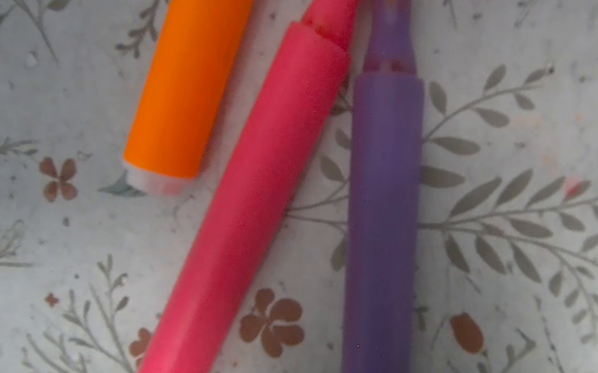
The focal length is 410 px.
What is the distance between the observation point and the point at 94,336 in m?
0.126

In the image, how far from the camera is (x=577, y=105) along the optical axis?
76 millimetres

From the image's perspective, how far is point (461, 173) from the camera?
86mm

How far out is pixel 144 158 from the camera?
0.098 m

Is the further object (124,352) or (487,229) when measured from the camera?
(124,352)

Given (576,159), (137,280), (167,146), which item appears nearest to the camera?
(576,159)

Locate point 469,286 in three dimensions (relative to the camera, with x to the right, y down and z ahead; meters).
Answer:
(0.039, 0.021, 0.087)

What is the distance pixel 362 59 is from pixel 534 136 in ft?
0.136

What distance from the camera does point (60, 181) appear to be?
0.126 meters

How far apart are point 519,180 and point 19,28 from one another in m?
0.132

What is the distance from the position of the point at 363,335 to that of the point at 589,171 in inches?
2.27

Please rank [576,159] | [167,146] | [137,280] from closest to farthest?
[576,159] < [167,146] < [137,280]

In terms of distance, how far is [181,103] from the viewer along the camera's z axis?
96mm

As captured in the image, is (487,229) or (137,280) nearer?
(487,229)

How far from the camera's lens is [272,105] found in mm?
89

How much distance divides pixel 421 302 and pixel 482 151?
35 millimetres

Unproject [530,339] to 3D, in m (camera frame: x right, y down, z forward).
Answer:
(0.052, 0.032, 0.082)

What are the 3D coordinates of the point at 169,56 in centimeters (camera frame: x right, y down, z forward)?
(-2.6, -2.5, 9.5)

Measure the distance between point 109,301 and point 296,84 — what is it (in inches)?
3.07

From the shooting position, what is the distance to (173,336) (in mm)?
100

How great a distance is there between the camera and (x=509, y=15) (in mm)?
80

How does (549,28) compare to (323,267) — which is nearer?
(549,28)

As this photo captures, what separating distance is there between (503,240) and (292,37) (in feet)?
0.199
